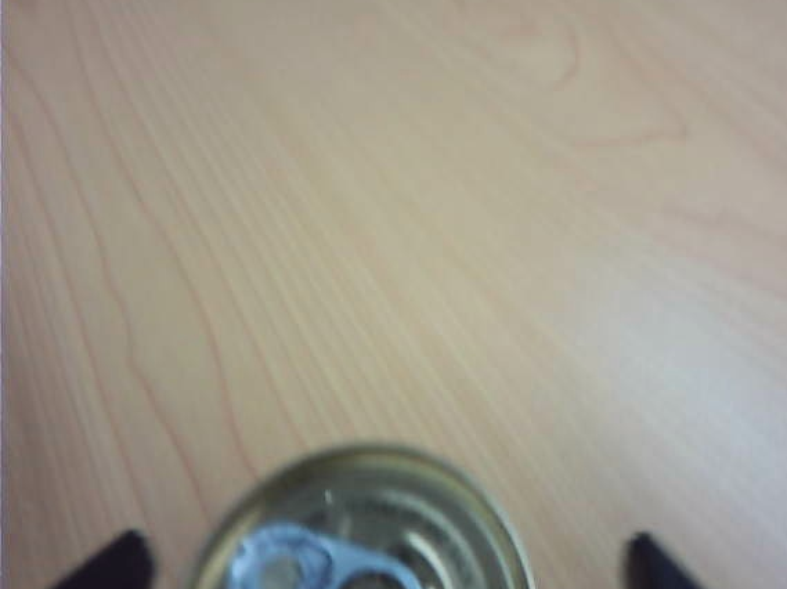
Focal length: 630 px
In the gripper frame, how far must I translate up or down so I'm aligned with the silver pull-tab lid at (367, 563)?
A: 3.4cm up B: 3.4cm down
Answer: B: 3.4cm down
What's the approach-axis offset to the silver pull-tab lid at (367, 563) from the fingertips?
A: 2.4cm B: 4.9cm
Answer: A: 2.4cm
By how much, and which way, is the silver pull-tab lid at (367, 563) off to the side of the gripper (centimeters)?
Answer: 0.9cm to the left
